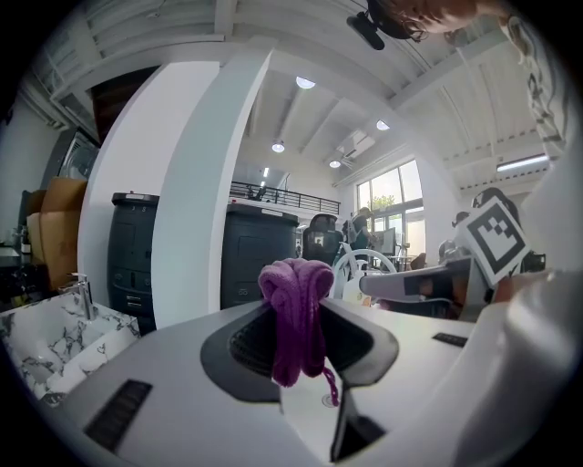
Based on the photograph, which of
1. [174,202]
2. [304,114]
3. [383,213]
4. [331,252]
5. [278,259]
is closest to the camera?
[174,202]

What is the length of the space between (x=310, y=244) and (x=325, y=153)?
674.4 centimetres

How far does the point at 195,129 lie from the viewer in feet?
1.30

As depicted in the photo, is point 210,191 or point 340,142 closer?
point 210,191

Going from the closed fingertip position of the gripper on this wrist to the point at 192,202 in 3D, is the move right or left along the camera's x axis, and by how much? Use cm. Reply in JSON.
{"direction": "left", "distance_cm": 34.5}

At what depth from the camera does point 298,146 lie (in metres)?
6.20

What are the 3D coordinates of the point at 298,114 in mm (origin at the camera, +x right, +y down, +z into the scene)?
(173, -4650, 4503)

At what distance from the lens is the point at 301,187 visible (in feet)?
22.02

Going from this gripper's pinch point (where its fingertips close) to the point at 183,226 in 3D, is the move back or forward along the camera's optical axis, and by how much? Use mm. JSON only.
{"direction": "forward", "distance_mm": 270}

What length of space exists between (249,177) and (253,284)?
6207mm

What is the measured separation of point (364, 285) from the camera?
145 mm

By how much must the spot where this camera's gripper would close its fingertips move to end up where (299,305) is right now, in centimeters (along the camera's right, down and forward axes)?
(-0.4, -0.4, -2.5)

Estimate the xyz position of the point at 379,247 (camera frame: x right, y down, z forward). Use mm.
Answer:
(1637, 309, 2389)

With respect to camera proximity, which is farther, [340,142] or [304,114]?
[340,142]

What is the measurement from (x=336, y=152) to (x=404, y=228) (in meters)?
4.42

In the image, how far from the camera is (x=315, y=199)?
7011 mm

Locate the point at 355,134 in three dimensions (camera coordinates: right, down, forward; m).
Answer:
(2.477, -3.898, 4.594)

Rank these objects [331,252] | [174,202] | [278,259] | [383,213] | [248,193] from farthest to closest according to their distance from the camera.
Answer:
1. [248,193]
2. [383,213]
3. [331,252]
4. [278,259]
5. [174,202]

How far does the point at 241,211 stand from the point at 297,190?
6280mm

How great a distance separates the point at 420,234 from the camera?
151.18 inches

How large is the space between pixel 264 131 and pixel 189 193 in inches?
273.22

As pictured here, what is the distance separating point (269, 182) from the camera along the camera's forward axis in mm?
6289

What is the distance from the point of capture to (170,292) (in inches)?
13.61

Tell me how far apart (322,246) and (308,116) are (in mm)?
5758

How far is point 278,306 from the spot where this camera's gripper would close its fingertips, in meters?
0.03

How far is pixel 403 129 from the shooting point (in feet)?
11.74

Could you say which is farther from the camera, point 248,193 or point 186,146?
point 248,193
